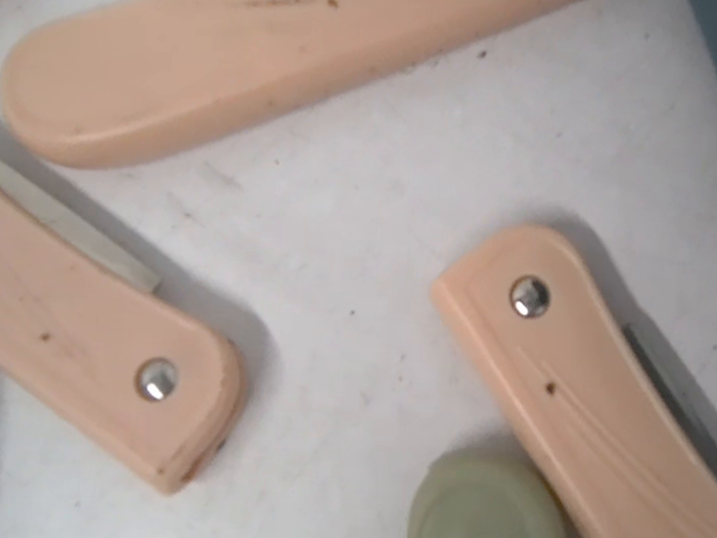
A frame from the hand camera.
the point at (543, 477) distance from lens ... 9 centimetres
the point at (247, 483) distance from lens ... 11 centimetres
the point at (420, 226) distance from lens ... 11 centimetres
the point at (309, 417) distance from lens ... 11 centimetres
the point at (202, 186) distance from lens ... 12 centimetres
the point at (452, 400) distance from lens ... 10 centimetres
